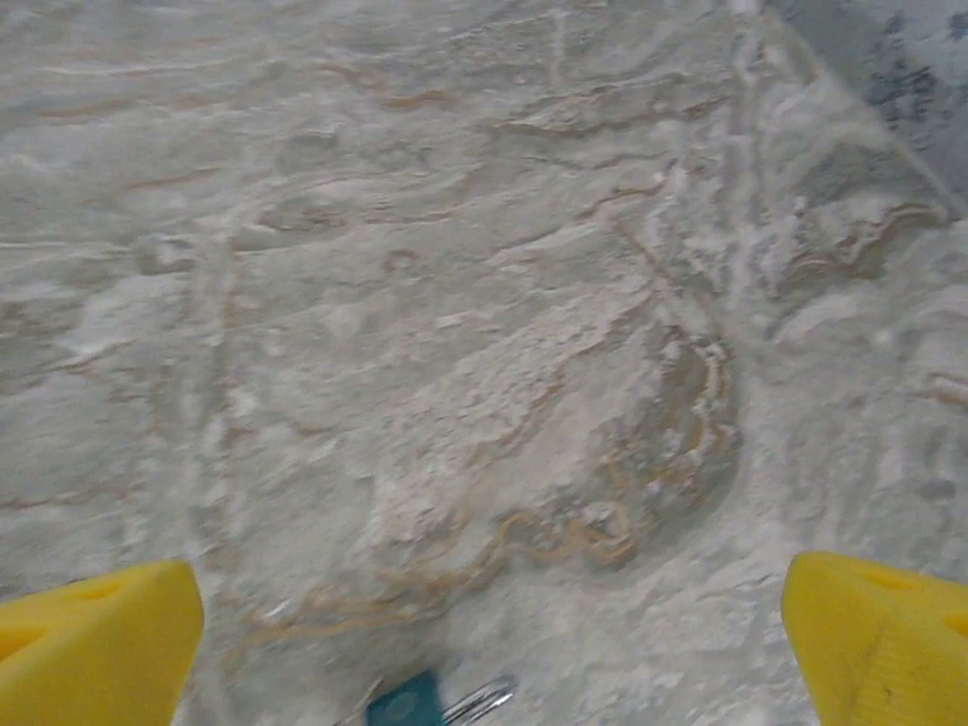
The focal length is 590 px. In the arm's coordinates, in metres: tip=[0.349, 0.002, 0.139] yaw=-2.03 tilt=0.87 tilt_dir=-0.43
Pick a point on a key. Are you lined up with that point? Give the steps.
Key: pixel (431, 701)
Where the gripper would land if it went straight down: (507, 603)
Gap right in the picture ≈ -0.024 m
Gap up in the picture ≈ -0.030 m
Picture right, in the arm's axes = (cos(yaw), sin(yaw)) = (cos(-2.03), sin(-2.03)) = (-0.443, -0.896)
Picture up, in the arm's axes = (-sin(yaw), cos(yaw)) = (0.896, -0.443)
Move = gap right · picture right + gap up · picture up = -0.024 · (-0.443, -0.896) + (-0.030) · (0.896, -0.443) = (-0.016, 0.035) m
Target = tip + move = (0.349, 0.002) + (-0.016, 0.035) = (0.333, 0.037) m
Length of the move = √((-0.016)² + 0.035²) = 0.038 m
Lined up (within 0.02 m)? 0.038 ≥ 0.02, so no
